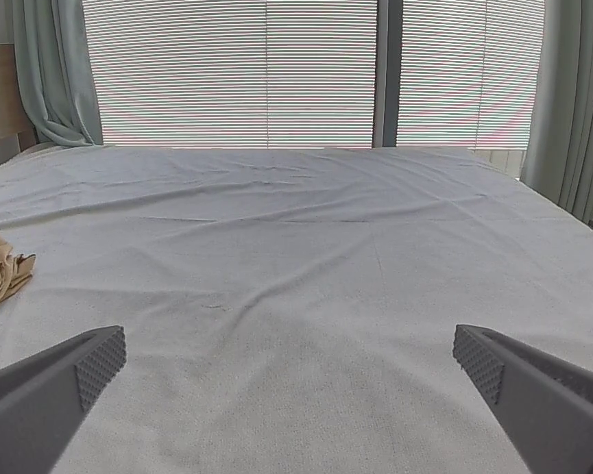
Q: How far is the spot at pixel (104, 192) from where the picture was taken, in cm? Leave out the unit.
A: 94.4
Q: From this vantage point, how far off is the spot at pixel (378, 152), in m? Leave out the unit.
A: 1.346
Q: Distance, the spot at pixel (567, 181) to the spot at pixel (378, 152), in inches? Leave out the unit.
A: 37.1
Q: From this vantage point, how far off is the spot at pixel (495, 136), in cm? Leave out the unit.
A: 143.1
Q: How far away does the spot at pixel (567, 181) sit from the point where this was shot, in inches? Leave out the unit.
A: 55.0
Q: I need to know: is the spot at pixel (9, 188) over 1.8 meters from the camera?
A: no
